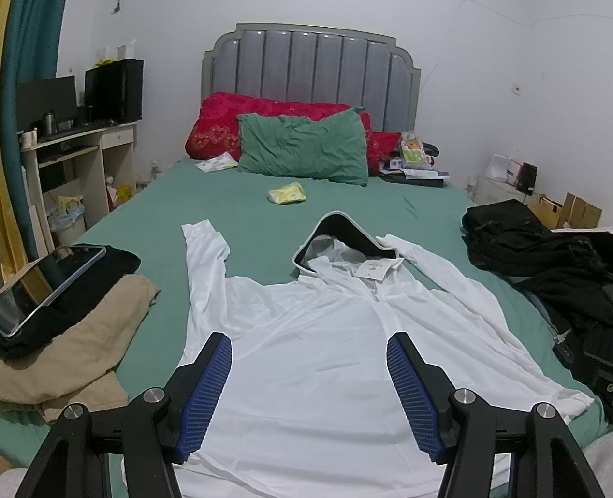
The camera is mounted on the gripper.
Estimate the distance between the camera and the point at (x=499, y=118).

Around 1937 mm.

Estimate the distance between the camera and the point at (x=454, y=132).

Around 1992 mm.

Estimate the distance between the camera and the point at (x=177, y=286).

Around 526 mm.

